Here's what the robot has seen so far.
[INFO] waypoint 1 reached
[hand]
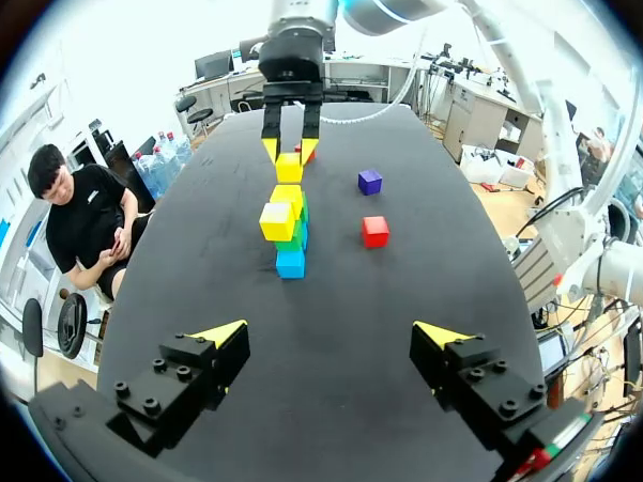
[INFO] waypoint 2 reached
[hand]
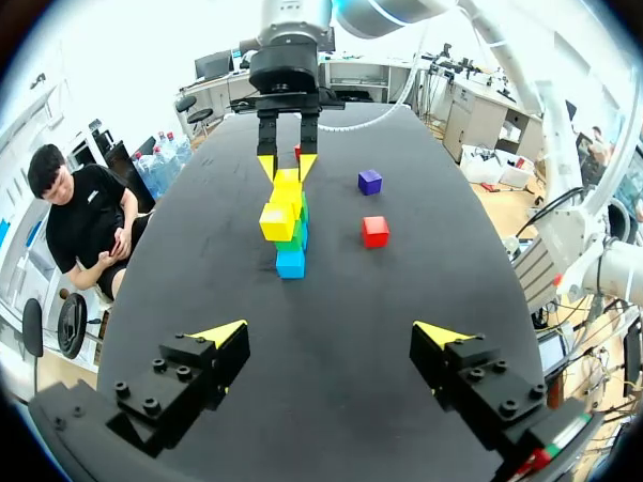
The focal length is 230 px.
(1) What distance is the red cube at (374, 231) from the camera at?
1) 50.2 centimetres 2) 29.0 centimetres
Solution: 2)
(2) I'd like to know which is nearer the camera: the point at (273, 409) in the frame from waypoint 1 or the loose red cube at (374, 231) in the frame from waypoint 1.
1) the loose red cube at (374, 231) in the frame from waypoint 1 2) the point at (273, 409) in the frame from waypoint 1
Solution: 2)
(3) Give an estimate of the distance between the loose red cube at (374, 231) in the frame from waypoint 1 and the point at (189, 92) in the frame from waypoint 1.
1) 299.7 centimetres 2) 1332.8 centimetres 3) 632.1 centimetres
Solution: 1)
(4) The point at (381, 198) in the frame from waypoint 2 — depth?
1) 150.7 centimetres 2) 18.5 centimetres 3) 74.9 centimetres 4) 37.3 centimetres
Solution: 4)
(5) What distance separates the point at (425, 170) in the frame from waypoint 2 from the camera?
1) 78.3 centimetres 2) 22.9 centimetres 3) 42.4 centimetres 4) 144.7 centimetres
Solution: 3)
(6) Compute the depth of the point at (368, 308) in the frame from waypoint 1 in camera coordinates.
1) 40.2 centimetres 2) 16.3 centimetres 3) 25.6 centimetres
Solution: 3)
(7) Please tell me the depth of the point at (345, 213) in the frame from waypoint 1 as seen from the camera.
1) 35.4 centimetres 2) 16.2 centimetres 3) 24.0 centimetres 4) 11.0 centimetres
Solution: 1)
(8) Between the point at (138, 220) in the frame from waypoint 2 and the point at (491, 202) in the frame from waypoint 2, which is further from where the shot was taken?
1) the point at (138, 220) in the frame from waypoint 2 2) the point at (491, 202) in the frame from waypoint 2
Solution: 2)
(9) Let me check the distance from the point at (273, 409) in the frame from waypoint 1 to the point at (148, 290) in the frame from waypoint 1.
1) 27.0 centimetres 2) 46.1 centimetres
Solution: 1)
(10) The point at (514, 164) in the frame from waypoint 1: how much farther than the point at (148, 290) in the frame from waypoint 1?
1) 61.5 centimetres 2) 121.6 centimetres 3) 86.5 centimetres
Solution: 2)
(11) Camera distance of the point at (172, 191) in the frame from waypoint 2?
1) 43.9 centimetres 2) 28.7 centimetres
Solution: 1)
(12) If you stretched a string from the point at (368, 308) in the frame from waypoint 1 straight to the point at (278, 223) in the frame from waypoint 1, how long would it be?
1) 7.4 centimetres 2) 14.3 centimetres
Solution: 2)
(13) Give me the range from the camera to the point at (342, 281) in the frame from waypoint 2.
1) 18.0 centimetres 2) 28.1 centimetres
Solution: 2)
